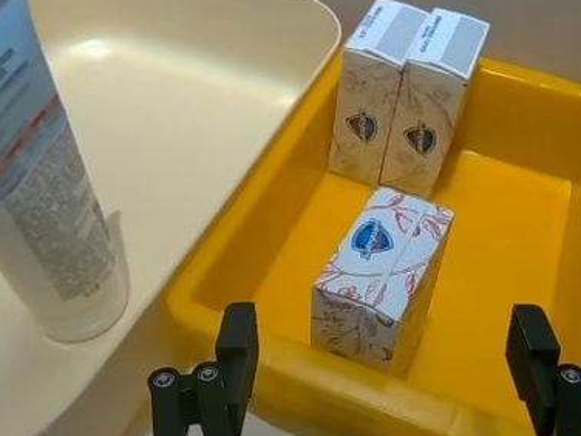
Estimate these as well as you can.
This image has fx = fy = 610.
The camera is separated from the single carton at (383, 266) by 22.8 cm.
The distance from the single carton at (383, 266) to the point at (317, 251) is 13.8 cm.
In the comparison between the point at (235, 51) and the point at (561, 65), the closer to the camera is the point at (561, 65).
Relative to the camera, the point at (167, 173) sits at a depth of 41.0 cm.
The 3D distance between the point at (209, 327) and the point at (167, 173) comes to 18.2 cm.
Comparing the point at (393, 367) with the point at (317, 251), the nearer to the camera is the point at (393, 367).
